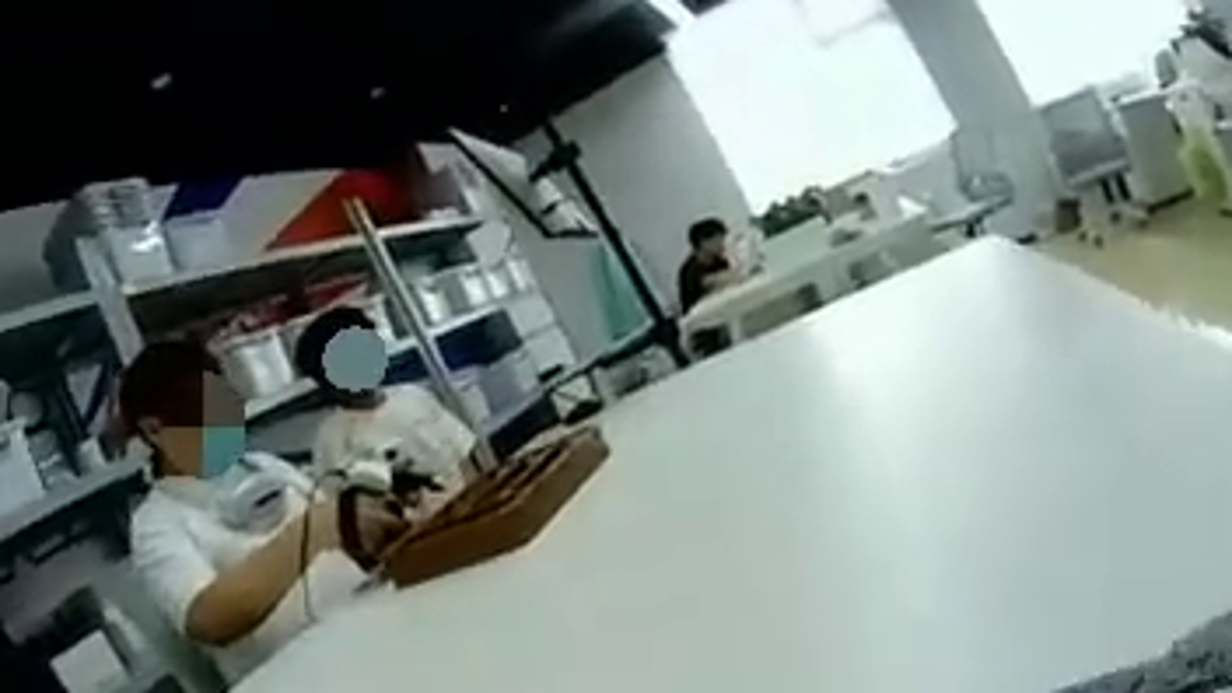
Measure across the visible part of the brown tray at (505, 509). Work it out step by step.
Actual span ≈ 39.0 cm
Edges: (388, 576), (607, 451)
Span in the image = sqrt((607 - 388)^2 + (576 - 451)^2) = 252 px
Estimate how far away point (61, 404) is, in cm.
244.3
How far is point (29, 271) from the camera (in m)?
2.49
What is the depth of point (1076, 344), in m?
0.56
